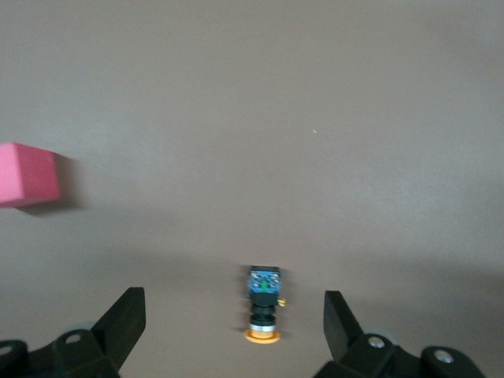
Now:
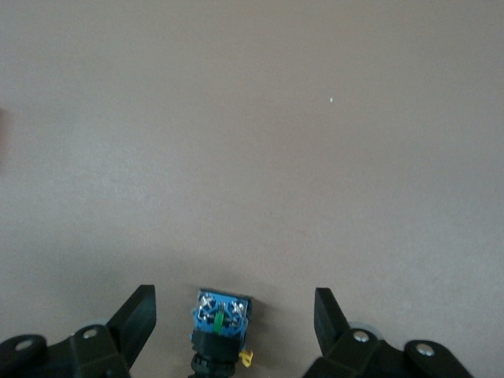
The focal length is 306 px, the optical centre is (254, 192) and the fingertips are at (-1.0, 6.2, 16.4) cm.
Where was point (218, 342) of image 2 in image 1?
[265, 296]
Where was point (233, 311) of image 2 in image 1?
[272, 279]
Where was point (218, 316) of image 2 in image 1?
[263, 283]
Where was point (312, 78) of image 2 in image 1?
[300, 116]
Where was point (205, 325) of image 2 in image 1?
[257, 288]
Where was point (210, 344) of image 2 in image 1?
[261, 298]
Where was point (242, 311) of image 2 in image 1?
[277, 278]
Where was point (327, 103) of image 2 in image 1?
[313, 134]
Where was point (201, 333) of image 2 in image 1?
[255, 293]
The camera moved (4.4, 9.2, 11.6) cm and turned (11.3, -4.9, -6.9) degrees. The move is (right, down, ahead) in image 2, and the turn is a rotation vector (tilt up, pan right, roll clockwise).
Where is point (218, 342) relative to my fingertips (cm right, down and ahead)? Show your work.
In image 1: (265, 296)
Lens distortion: small
With the camera's turn undone = (265, 296) rotated by (-11.3, 4.9, 6.9) degrees = (276, 372)
Shift in x = 276 - 218 = 58 px
Pixels from centre = 276 - 254 = 22 px
Depth = (focal length × move right - pixels from centre × move ahead) / shift = (306 × 4.4 - 22 × 11.6) / 58 = (1346.4 - 255.2) / 58 = 1091.2 / 58 = 18.8 cm
Right of the camera = (x - centre x) × depth / focal length = (218 - 254) × 18.8 / 306 = -2.2 cm
Down from the camera = (y - centre y) × depth / focal length = (342 - 192) × 18.8 / 306 = 9.2 cm
From the fingertips = (right, down, depth) - fingertips = (-2.2, 9.2, 18.8) - (-1.0, 6.2, 16.4) = (-1.2, 3.0, 2.4) cm
Is that point where the fingertips would close? no
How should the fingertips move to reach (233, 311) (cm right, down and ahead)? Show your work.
In image 1: (272, 279)
Lens distortion: small
With the camera's turn undone = (272, 279) rotated by (-11.3, 4.9, 6.9) degrees = (286, 353)
Shift in x = 286 - 233 = 53 px
Pixels from centre = 286 - 254 = 32 px
Depth = (focal length × move right - pixels from centre × move ahead) / shift = (306 × 4.4 - 32 × 11.6) / 53 = (1346.4 - 371.2) / 53 = 975.2 / 53 = 18.4 cm
Right of the camera = (x - centre x) × depth / focal length = (233 - 254) × 18.4 / 306 = -1.3 cm
Down from the camera = (y - centre y) × depth / focal length = (311 - 192) × 18.4 / 306 = 7.2 cm
From the fingertips = (right, down, depth) - fingertips = (-1.3, 7.2, 18.4) - (-1.0, 6.2, 16.4) = (-0.3, 1.0, 2.0) cm
Is that point where the fingertips would close? no
